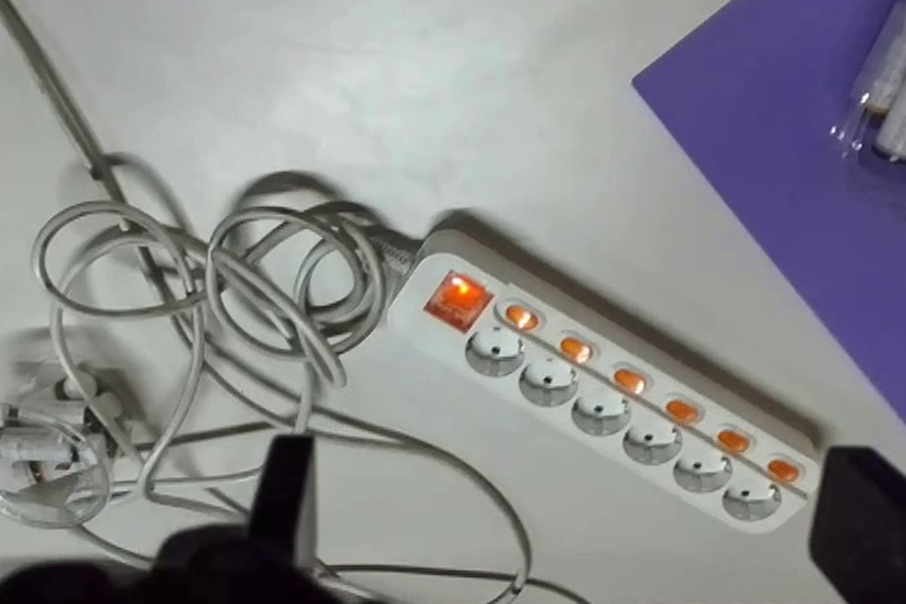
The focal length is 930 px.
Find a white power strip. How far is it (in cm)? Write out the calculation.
Location: (569, 368)
Edges: (577, 440), (637, 337)
Apparent size = sqrt((637 - 577)^2 + (440 - 337)^2) = 119 px
Real size ≈ 8.4 cm
Depth = focal length * real size / apparent size = 930 * 8.4 / 119 = 65.6 cm
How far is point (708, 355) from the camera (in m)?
0.631
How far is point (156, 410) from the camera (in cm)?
73.2
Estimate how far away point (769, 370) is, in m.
0.630
